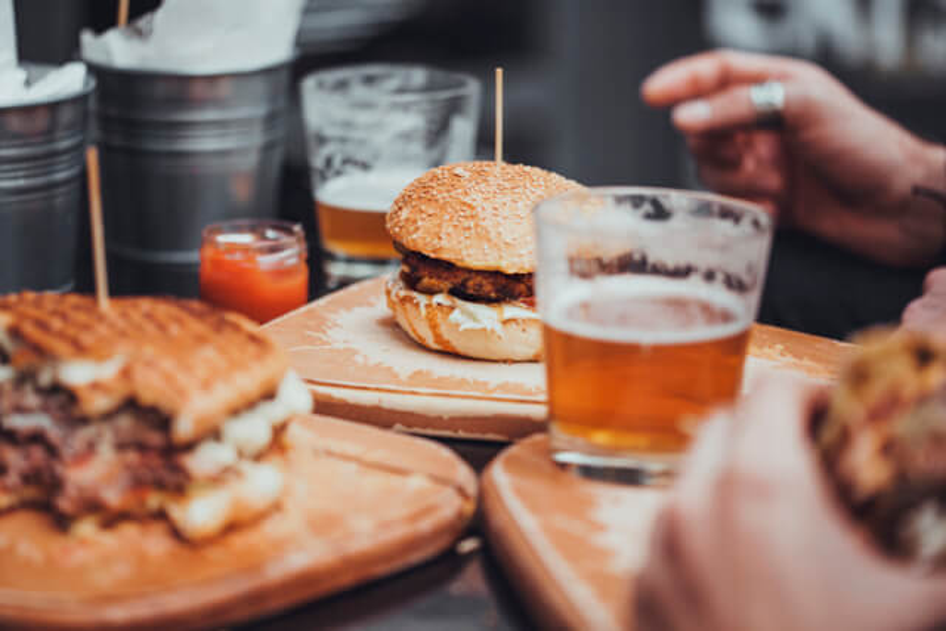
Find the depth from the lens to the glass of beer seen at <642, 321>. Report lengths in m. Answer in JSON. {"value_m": 0.590}
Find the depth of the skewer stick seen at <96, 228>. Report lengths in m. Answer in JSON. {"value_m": 0.601}
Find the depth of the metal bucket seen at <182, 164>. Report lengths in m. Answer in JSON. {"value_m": 0.811}
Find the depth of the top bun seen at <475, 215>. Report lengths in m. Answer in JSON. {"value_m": 0.729}
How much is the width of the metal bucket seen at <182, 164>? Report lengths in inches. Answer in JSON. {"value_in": 4.9}
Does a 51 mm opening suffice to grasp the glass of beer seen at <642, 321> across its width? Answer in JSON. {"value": false}
